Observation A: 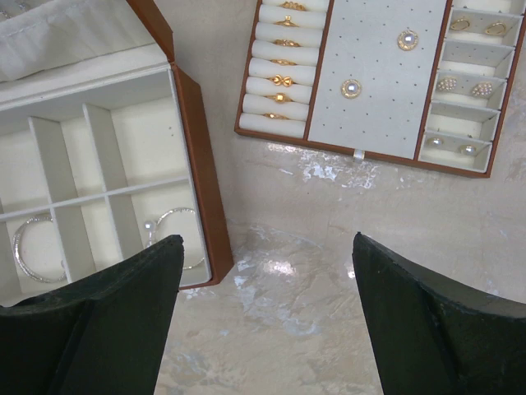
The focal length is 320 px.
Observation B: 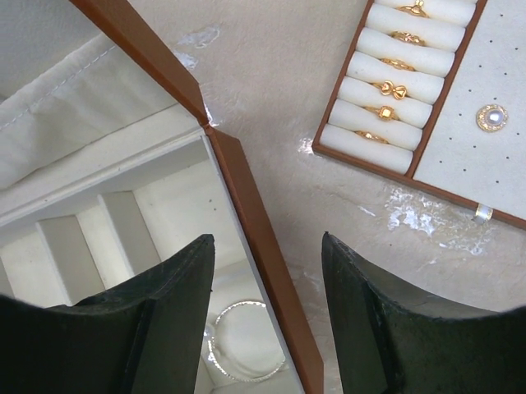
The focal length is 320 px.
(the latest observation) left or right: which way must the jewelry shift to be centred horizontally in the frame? left
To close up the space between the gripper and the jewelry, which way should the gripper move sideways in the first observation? left
